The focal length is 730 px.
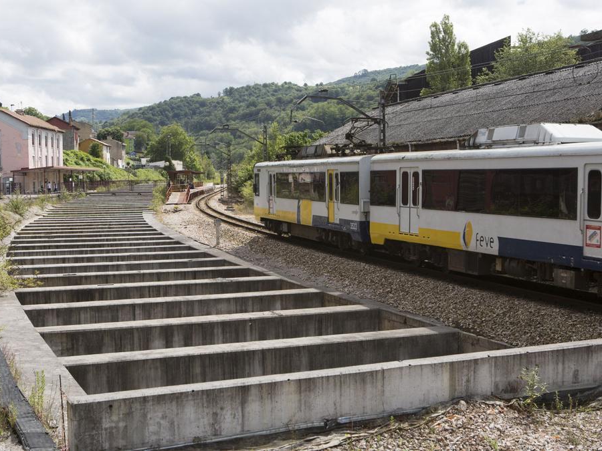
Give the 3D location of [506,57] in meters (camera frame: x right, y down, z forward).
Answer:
(18.42, -15.08, 64.76)

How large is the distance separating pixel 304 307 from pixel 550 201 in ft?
17.6

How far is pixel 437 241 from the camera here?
16274mm

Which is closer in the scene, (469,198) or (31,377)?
(31,377)

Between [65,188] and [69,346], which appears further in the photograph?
[65,188]

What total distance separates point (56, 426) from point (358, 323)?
688cm

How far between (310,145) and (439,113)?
50.4 ft

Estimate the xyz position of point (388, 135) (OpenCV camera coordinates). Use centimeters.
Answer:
(468, -480, 3874)

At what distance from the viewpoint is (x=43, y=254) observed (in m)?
22.7

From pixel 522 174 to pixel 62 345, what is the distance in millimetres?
8698

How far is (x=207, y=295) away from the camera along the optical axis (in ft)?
49.0

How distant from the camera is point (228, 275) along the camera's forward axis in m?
18.8

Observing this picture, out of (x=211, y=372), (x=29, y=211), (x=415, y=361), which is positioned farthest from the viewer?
(x=29, y=211)

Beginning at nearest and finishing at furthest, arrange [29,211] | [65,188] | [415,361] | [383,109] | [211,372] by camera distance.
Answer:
[415,361] → [211,372] → [383,109] → [29,211] → [65,188]

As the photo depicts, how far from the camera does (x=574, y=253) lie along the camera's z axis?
12.4 meters

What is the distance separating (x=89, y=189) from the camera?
70.6m

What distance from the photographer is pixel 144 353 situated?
32.6 ft

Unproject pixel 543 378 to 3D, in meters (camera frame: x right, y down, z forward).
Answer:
(2.89, 1.83, 8.58)

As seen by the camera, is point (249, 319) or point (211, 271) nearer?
point (249, 319)

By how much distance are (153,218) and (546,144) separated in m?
26.6

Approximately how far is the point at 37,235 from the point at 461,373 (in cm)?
2358

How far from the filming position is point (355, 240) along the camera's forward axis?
20906 mm

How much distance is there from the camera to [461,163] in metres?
15.4
